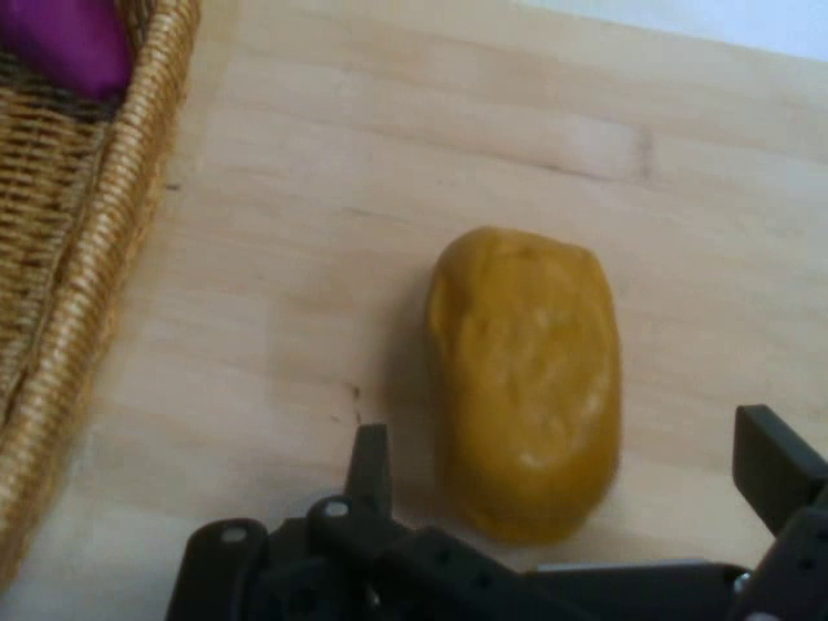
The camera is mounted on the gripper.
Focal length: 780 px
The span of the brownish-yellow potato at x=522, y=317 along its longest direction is 9 cm.
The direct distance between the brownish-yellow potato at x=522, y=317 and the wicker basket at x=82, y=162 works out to 16 cm.
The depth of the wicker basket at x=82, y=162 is 27 cm.
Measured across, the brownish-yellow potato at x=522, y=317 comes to 5 cm.
